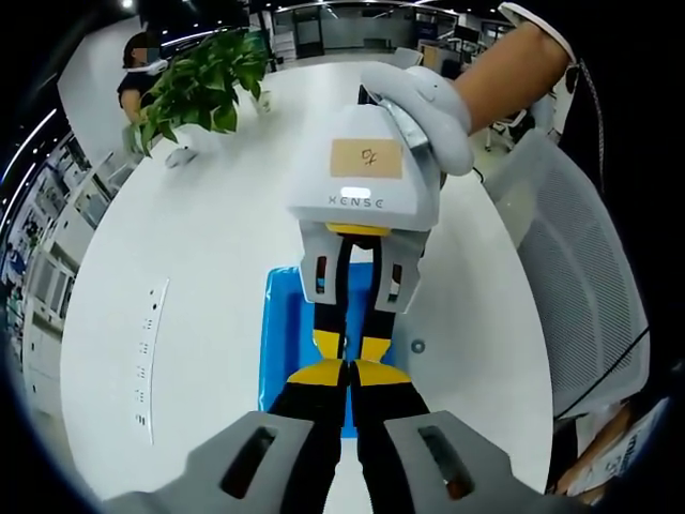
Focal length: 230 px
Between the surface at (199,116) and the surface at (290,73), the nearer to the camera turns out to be the surface at (199,116).
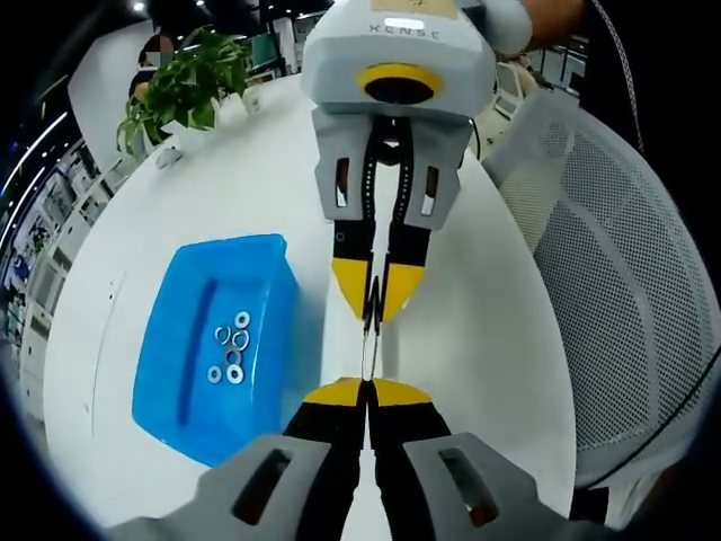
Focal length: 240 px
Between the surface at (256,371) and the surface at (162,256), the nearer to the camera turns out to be the surface at (256,371).
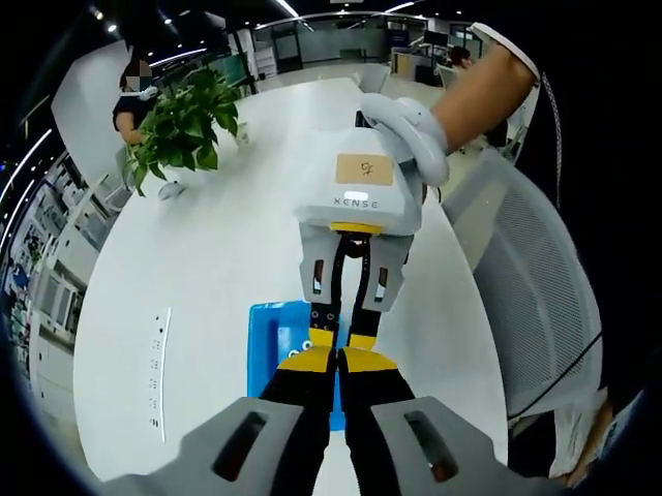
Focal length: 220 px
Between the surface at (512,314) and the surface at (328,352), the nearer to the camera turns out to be the surface at (328,352).
